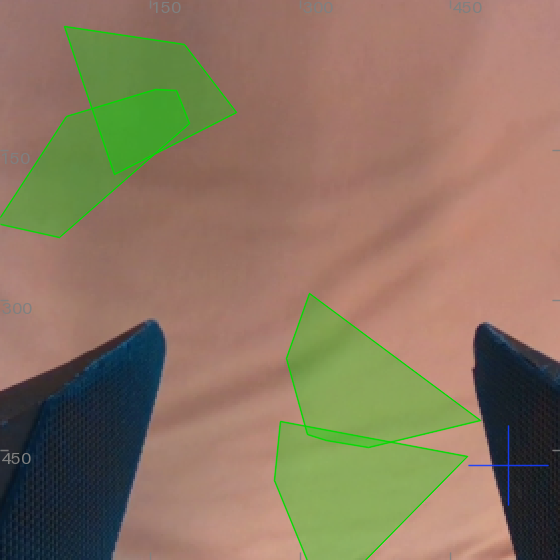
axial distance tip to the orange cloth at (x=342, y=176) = 8.5 cm
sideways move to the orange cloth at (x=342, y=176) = Right 0.9 cm
